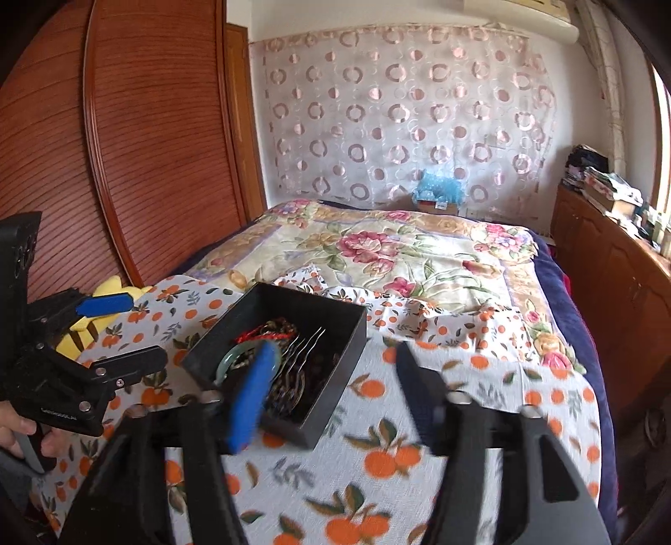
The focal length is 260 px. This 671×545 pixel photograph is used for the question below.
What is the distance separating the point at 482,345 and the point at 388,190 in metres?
1.669

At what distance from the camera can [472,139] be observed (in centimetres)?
144.7

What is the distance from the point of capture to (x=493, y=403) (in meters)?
0.189

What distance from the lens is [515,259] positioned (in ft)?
2.945

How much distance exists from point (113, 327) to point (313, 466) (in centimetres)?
38.9

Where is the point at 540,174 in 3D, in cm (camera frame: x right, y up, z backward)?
(151.2, 79.4, -131.8)

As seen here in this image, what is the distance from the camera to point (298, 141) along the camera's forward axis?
190.3 centimetres

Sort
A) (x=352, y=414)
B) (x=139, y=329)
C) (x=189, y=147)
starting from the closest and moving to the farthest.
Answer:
(x=352, y=414) < (x=139, y=329) < (x=189, y=147)

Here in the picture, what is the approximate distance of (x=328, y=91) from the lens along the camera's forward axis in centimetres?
157.9

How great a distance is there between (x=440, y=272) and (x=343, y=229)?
20.67 inches

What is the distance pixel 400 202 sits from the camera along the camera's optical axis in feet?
6.327

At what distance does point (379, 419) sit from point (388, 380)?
42 mm

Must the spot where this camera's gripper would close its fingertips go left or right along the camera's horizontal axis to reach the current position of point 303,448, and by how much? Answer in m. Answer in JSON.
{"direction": "left", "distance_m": 0.027}

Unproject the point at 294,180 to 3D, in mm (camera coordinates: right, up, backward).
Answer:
(-351, 895, -2121)

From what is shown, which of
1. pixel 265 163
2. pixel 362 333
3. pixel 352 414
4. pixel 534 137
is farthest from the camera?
pixel 265 163

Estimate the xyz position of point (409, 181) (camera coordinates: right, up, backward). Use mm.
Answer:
(580, 780, -1820)

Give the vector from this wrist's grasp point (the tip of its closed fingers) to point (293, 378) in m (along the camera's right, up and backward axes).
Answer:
(-0.036, -0.045, -0.077)

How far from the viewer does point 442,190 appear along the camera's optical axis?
1688mm

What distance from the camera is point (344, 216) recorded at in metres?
1.315

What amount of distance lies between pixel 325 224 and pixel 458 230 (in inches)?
25.57

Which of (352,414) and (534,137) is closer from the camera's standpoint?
(352,414)

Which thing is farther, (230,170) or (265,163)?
(265,163)

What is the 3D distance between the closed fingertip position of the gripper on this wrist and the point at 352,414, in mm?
111

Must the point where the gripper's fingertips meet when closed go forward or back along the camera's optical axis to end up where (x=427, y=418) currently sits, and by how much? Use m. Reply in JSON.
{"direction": "back", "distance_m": 0.058}

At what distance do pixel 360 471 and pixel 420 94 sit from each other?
79.15 inches

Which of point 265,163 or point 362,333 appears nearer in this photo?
point 362,333

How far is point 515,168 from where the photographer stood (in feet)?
4.554
